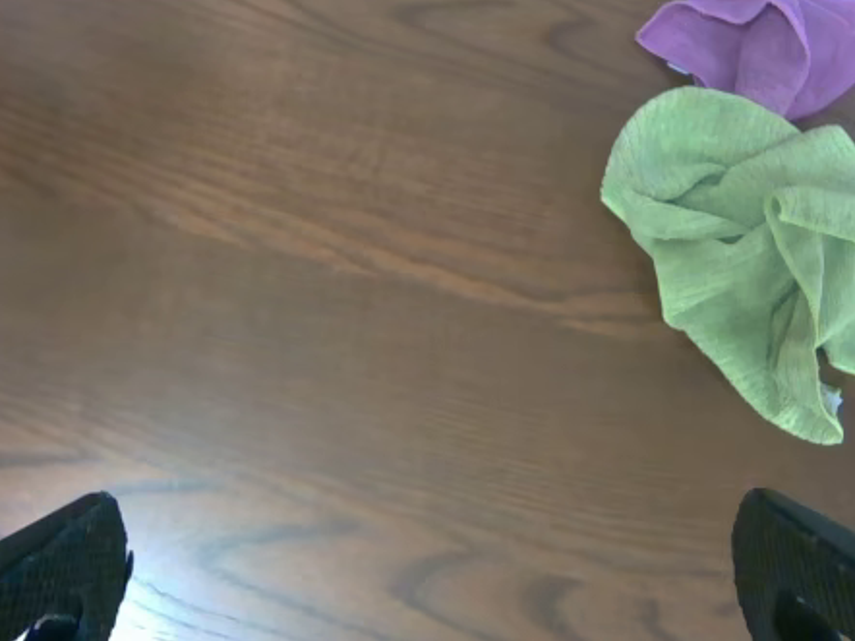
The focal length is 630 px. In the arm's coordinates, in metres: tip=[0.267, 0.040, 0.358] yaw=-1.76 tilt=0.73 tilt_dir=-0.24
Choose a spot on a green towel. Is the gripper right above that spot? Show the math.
Green towel: at (801, 270)
Where the gripper would land: (401, 513)
Error right in the image ~ 0.274 m
Error up in the image ~ 0.160 m
Image right, in the arm's axes = (cos(yaw), sin(yaw)) = (cos(-1.76), sin(-1.76)) = (-0.188, -0.982)
Image up, in the arm's axes = (-sin(yaw), cos(yaw)) = (0.982, -0.188)
Move = error right * image right + error up * image up = 0.274 * (-0.188, -0.982) + 0.160 * (0.982, -0.188) = (0.106, -0.299) m
Target = tip + move = (0.267, 0.040) + (0.106, -0.299) = (0.373, -0.259) m
Distance to move = sqrt(0.106**2 + (-0.299)**2) = 0.317 m
Lined up (within 0.02 m)? 0.317 >= 0.02, so no
